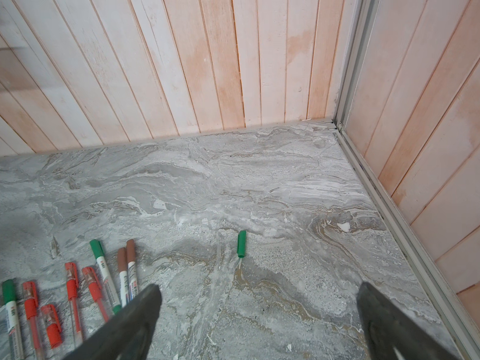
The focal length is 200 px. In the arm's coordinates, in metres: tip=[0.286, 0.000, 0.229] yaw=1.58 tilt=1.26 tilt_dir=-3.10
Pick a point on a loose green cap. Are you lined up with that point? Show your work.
Loose green cap: at (241, 244)
Going straight down, the gripper lands at: (270, 358)
Gap right in the picture ≈ -0.040 m
Gap up in the picture ≈ 0.136 m
Picture right, in the arm's axes = (cos(yaw), sin(yaw)) = (cos(1.58), sin(1.58)) = (-0.009, 1.000)
Picture up, in the arm's axes = (-sin(yaw), cos(yaw)) = (-1.000, -0.009)
Move = gap right × picture right + gap up × picture up = -0.040 × (-0.009, 1.000) + 0.136 × (-1.000, -0.009) = (-0.136, -0.041) m
Goal = tip + move = (0.286, 0.000) + (-0.136, -0.041) = (0.150, -0.041) m
Length of the move = √((-0.136)² + (-0.041)²) = 0.142 m
Lined up (within 0.02 m)? 0.142 ≥ 0.02, so no
